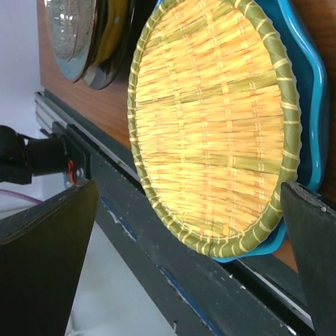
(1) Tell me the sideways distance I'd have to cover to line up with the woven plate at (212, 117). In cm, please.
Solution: 1.6 cm right
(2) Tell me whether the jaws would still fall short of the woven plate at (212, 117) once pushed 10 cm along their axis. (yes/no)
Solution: No
